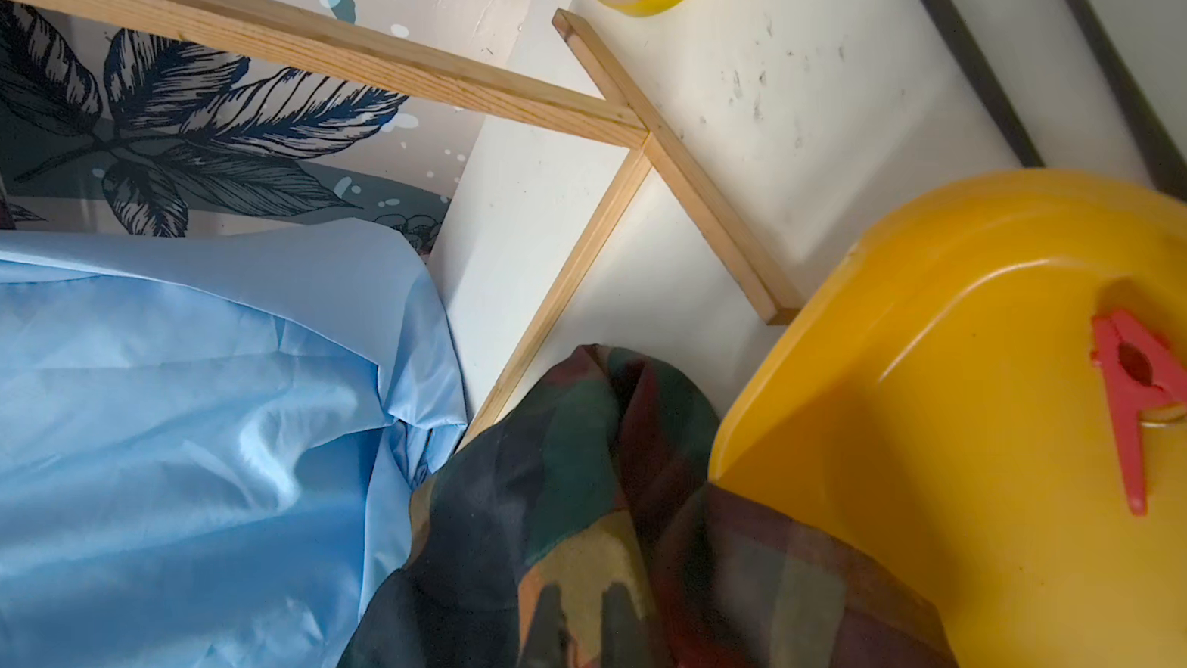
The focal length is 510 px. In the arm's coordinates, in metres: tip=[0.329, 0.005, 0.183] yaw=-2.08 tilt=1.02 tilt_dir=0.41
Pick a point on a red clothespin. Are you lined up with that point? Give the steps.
Red clothespin: at (1148, 380)
Where the gripper would land if lowered vertically: (929, 485)
Error right in the picture ~ 0.060 m
Error up in the picture ~ 0.040 m
Picture right, in the arm's axes = (cos(yaw), sin(yaw)) = (cos(-2.08), sin(-2.08)) = (-0.487, -0.873)
Picture up, in the arm's axes = (-sin(yaw), cos(yaw)) = (0.873, -0.487)
Move = error right * picture right + error up * picture up = 0.060 * (-0.487, -0.873) + 0.040 * (0.873, -0.487) = (0.006, -0.072) m
New position = tip + move = (0.329, 0.005) + (0.006, -0.072) = (0.335, -0.067) m
Distance to move = sqrt(0.006**2 + (-0.072)**2) = 0.072 m
Lined up (within 0.02 m)? 0.072 >= 0.02, so no
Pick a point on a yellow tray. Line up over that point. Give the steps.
Yellow tray: at (916, 424)
Where the gripper would land if lowered vertically: (929, 485)
Error right in the picture ~ -0.003 m
Error up in the picture ~ 0.022 m
Picture right, in the arm's axes = (cos(yaw), sin(yaw)) = (cos(-2.08), sin(-2.08)) = (-0.487, -0.873)
Picture up, in the arm's axes = (-sin(yaw), cos(yaw)) = (0.873, -0.487)
Move = error right * picture right + error up * picture up = -0.003 * (-0.487, -0.873) + 0.022 * (0.873, -0.487) = (0.021, -0.008) m
New position = tip + move = (0.329, 0.005) + (0.021, -0.008) = (0.350, -0.003) m
Distance to move = sqrt(0.021**2 + (-0.008)**2) = 0.022 m
Already lined up (within 0.02 m)? 0.022 >= 0.02, so no
